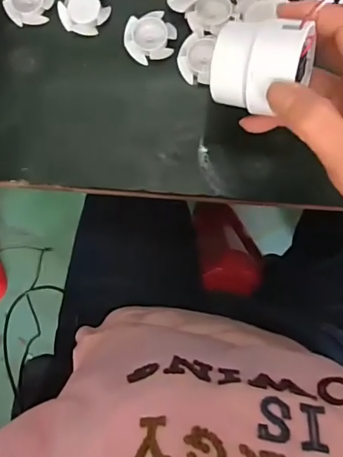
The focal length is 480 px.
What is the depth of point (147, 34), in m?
0.377
